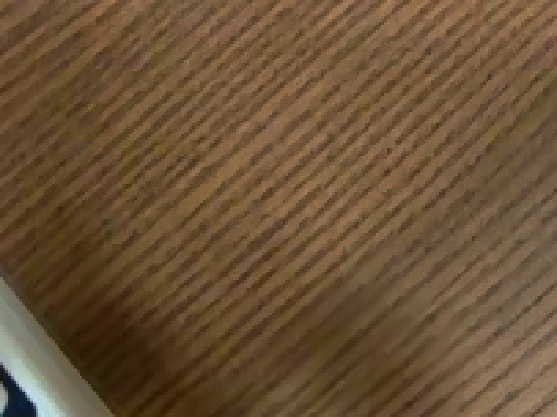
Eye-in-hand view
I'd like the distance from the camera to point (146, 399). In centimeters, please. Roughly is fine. Looks like 13 cm.
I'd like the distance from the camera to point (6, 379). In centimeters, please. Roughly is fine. Looks like 11 cm.
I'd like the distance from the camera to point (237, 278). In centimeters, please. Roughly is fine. Looks like 13 cm.
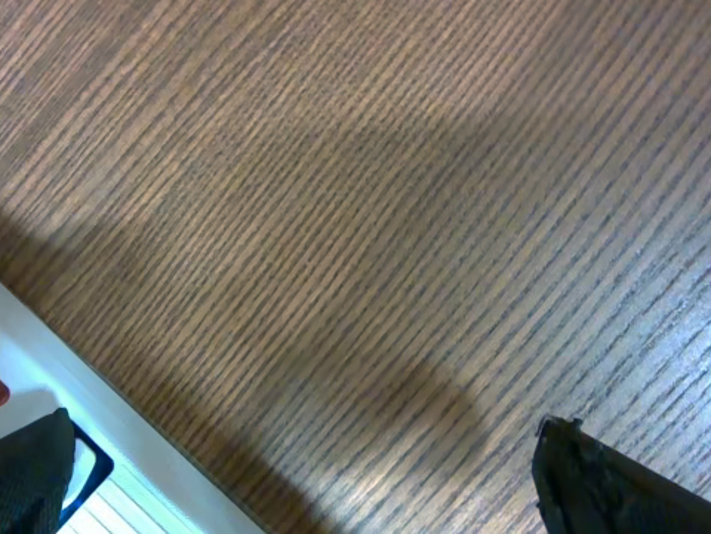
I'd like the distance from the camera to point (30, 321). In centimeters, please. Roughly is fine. Looks like 11 cm.
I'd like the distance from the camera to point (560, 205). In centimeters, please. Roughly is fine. Looks like 11 cm.
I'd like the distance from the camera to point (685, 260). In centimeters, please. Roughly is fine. Looks like 11 cm.
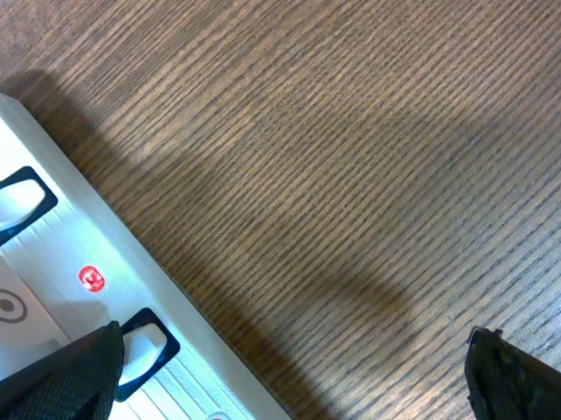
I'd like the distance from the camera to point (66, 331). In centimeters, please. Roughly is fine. Looks like 10 cm.
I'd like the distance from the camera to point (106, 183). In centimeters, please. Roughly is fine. Looks like 13 cm.
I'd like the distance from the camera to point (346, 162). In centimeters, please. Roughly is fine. Looks like 11 cm.
